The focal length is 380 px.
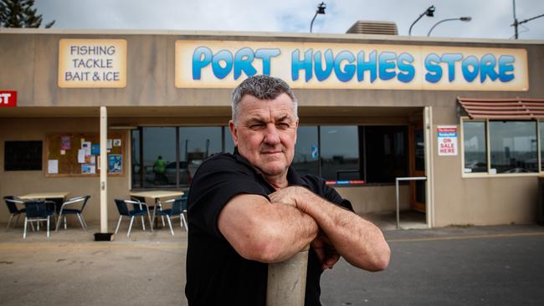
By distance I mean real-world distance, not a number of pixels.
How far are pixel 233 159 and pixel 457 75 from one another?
28.7ft

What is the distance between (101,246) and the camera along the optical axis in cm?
714

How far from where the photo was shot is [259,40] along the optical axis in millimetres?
8156

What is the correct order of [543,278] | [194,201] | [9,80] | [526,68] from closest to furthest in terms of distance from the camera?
1. [194,201]
2. [543,278]
3. [9,80]
4. [526,68]

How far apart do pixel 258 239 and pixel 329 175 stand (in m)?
9.73

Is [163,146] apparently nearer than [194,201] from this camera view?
No

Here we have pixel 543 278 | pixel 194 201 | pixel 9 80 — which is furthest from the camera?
pixel 9 80

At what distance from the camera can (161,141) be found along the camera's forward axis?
1026 centimetres

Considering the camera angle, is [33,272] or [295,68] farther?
[295,68]

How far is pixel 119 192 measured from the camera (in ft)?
32.6

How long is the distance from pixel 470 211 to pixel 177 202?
6.73m

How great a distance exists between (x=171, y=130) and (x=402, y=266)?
6952 mm

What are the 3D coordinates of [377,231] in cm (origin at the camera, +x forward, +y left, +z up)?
(143, -40, -30)

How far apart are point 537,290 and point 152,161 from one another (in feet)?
28.7

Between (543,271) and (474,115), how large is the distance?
13.1 feet

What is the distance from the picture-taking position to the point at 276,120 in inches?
60.9

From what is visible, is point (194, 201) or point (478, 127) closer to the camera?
point (194, 201)

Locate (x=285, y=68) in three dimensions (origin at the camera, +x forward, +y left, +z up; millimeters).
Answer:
(8219, -303, 1843)

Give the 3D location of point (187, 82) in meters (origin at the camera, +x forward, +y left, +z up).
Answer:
(7.96, 1.78, 1.50)

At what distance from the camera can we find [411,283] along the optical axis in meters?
4.90

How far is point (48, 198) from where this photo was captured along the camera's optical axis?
349 inches

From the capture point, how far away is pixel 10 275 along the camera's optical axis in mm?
5336

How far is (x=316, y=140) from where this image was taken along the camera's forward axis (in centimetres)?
1067
